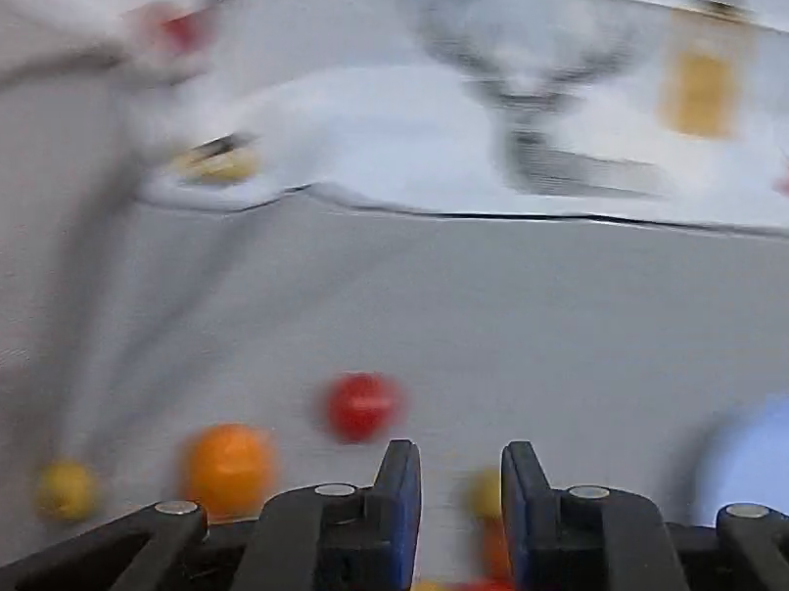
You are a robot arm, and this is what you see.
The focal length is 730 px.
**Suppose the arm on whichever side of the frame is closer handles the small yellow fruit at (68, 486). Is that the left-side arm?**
yes

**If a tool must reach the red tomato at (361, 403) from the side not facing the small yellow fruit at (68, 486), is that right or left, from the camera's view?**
right

